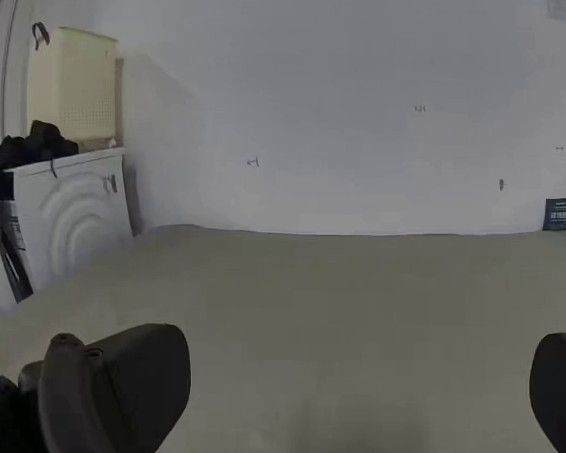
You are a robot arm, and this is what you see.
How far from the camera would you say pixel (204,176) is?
127.2 centimeters
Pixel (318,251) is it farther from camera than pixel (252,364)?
Yes
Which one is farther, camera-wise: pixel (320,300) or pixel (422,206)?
Pixel (422,206)
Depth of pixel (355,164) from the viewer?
107.7 centimeters
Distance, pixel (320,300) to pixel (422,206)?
62.0 centimeters
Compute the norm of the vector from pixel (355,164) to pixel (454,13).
69.7 centimeters
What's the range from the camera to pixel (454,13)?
79.6 centimeters
